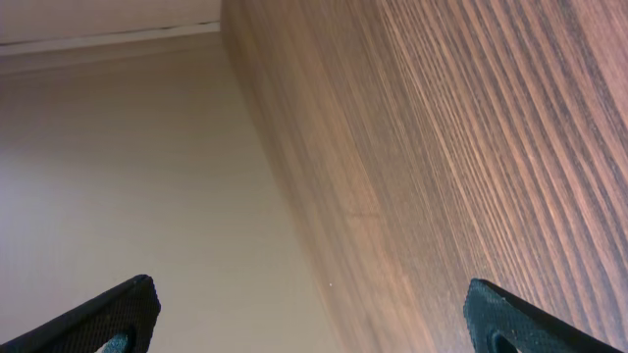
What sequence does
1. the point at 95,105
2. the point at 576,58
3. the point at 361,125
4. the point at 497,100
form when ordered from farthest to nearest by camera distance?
the point at 95,105, the point at 361,125, the point at 497,100, the point at 576,58

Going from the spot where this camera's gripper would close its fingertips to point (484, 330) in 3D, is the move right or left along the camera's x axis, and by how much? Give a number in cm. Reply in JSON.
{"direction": "right", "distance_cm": 4.7}

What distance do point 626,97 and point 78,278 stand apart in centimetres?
72.4

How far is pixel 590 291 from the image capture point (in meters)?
0.18

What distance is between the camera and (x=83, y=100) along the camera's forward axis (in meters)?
0.61

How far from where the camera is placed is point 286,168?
61.1 cm

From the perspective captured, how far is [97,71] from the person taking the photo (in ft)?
2.06

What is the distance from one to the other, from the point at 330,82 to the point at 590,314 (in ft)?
0.96

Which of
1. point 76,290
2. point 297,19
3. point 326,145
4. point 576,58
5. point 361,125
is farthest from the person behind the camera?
point 76,290

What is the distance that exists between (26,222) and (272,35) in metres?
0.53

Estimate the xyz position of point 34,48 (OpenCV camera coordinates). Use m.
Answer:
(-0.513, -0.236, 0.586)

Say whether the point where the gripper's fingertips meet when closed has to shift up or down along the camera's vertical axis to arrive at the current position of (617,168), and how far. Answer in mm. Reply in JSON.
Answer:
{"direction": "up", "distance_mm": 38}

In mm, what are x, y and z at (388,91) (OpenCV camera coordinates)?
(67, -73, 276)

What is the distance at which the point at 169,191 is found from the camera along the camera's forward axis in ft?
2.07

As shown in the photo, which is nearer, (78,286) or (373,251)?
(373,251)

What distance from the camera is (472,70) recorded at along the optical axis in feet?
0.65

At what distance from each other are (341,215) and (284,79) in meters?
0.22

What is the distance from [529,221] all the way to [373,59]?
0.574ft

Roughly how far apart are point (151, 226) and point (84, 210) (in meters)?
0.12

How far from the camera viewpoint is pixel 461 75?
0.678 ft

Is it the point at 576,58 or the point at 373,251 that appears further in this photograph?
the point at 373,251

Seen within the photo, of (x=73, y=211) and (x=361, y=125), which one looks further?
(x=73, y=211)

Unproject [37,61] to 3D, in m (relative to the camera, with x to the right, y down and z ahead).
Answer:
(-0.519, -0.217, 0.598)

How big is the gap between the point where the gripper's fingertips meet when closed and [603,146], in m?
0.16

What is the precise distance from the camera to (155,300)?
96mm

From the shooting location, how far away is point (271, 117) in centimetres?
58.9

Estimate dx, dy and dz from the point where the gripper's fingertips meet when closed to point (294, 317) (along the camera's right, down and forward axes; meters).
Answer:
(-0.034, 0.262, 0.568)
